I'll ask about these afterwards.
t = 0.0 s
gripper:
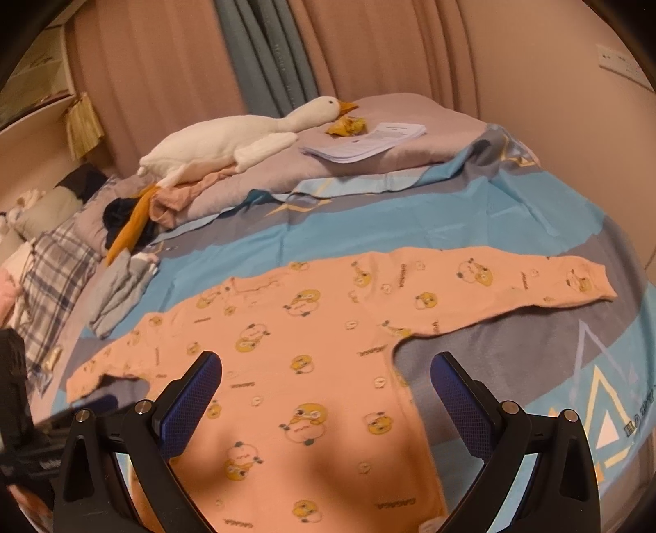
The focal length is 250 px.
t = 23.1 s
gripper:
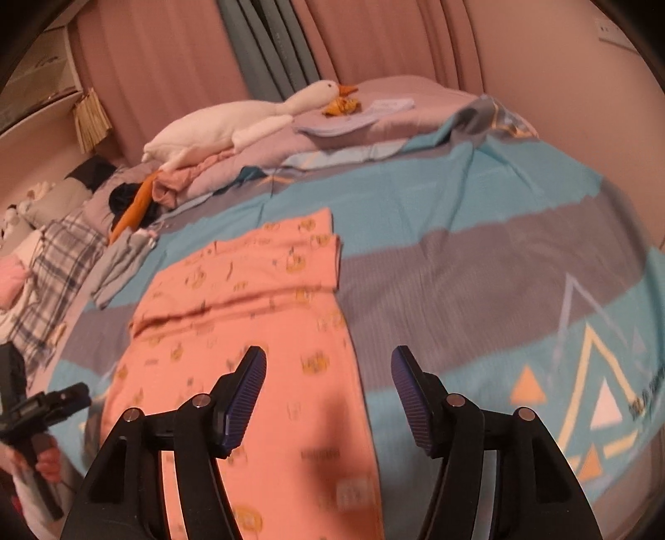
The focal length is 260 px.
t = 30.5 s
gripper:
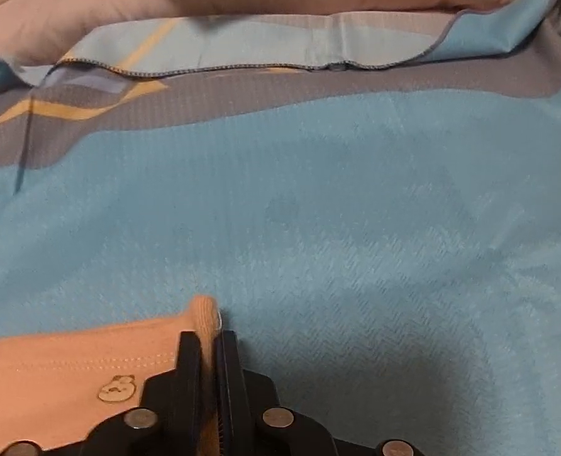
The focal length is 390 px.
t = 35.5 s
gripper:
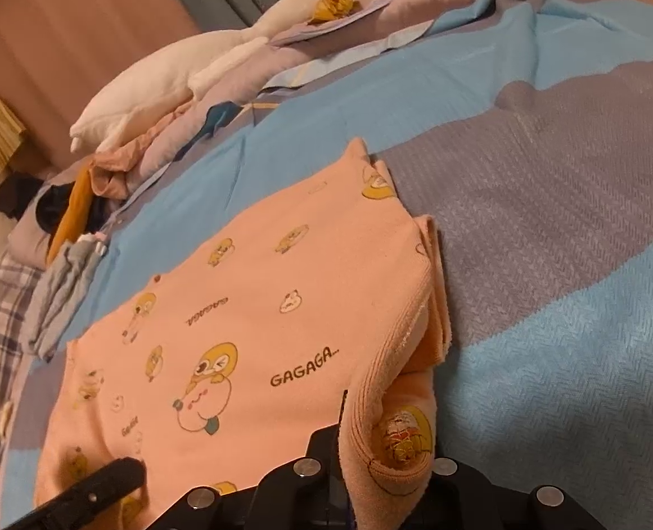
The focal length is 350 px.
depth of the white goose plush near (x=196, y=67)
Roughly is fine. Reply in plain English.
Close to 72 centimetres.
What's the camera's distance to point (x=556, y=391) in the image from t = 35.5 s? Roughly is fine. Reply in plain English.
The camera is 9 centimetres from point (x=556, y=391) in the image from t = 35.5 s.
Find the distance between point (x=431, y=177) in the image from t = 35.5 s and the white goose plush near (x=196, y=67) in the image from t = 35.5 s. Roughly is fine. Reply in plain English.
Roughly 80 centimetres in a straight line.
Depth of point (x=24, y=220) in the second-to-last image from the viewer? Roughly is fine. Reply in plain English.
That's 17 centimetres.
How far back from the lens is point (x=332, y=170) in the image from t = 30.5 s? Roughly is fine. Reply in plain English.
It's 18 centimetres away.
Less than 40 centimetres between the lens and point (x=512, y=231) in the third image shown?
Yes
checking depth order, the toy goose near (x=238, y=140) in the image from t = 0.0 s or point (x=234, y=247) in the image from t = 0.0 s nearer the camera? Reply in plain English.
Point (x=234, y=247) in the image from t = 0.0 s, I think.
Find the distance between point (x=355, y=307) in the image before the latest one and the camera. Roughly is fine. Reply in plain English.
About 14 centimetres.
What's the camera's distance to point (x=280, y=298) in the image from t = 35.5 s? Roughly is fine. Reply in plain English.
17 centimetres, roughly.
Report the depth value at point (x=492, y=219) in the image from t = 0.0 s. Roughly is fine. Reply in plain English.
Depth: 35 centimetres.
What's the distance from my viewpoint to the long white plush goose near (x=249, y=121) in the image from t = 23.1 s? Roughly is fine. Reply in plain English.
Somewhere near 73 centimetres.
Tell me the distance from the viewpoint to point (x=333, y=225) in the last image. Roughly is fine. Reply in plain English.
Roughly 19 centimetres.
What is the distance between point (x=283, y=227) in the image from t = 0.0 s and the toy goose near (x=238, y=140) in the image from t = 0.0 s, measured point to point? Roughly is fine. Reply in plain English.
Around 48 centimetres, point to point.
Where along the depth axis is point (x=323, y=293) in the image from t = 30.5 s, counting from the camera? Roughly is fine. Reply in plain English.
Its depth is about 14 centimetres.
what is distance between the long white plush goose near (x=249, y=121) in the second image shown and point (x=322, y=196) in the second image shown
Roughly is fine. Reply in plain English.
Around 59 centimetres.
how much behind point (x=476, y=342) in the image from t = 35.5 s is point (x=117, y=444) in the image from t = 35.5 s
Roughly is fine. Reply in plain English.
7 centimetres, approximately.
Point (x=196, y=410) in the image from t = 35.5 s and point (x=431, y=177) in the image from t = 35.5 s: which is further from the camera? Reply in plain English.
My answer is point (x=431, y=177) in the image from t = 35.5 s.
